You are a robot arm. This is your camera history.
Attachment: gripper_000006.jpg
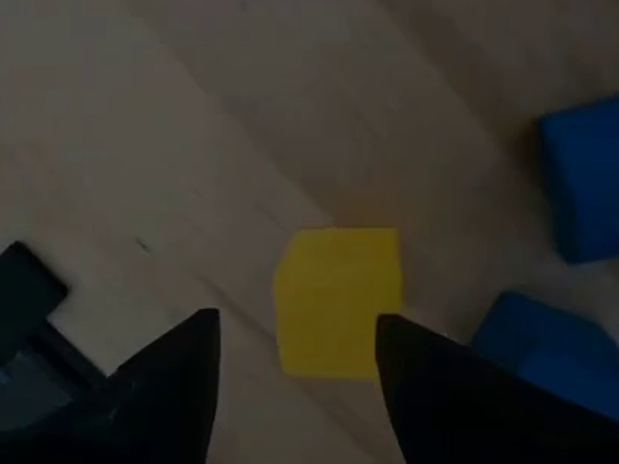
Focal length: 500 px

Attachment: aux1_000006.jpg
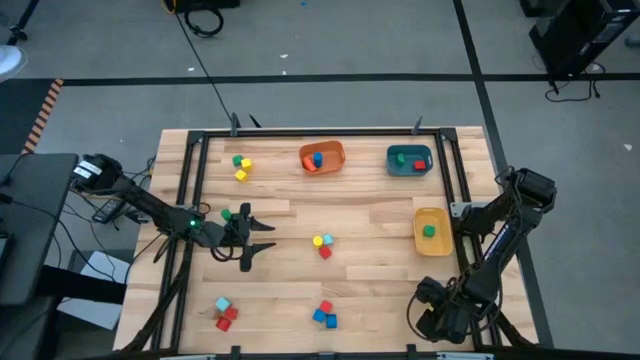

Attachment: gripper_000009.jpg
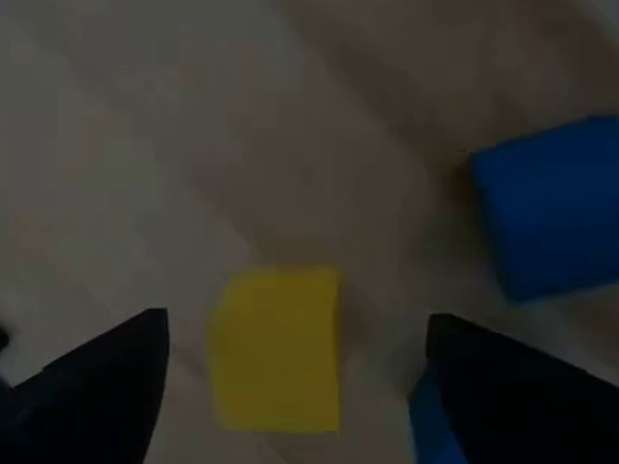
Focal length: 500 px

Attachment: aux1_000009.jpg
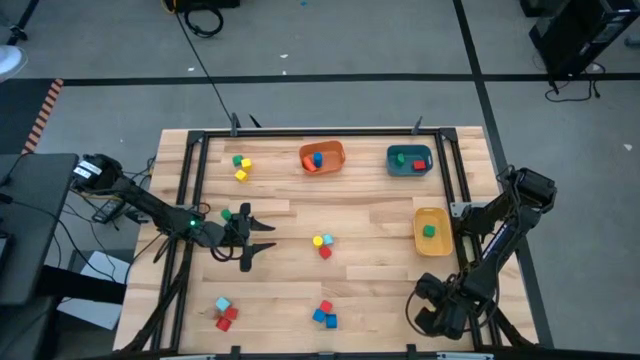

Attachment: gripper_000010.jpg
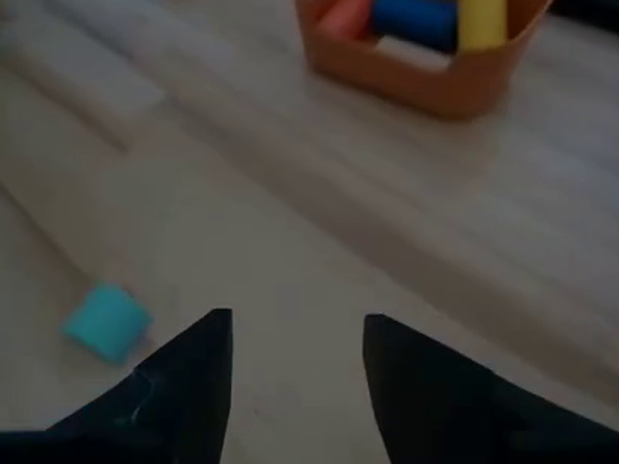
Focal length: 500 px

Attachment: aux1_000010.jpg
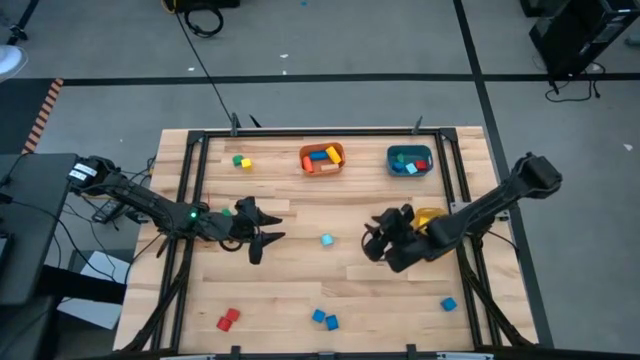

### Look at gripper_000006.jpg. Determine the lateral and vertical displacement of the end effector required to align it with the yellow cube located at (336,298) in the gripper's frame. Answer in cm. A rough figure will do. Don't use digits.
right by one centimetre; up by zero centimetres

